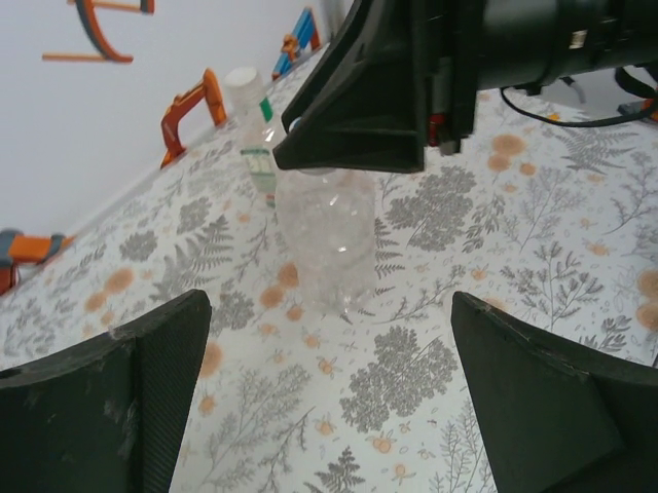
Which way should the gripper move sideways to bump into the labelled bottle @ (257, 144), left or right, from the camera's view?
a. right
b. left
-> b
On a round trip from its current spot to the white cap @ (242, 80) and back, does the gripper's outbound leg head left in the camera view?
a. yes
b. no
-> a
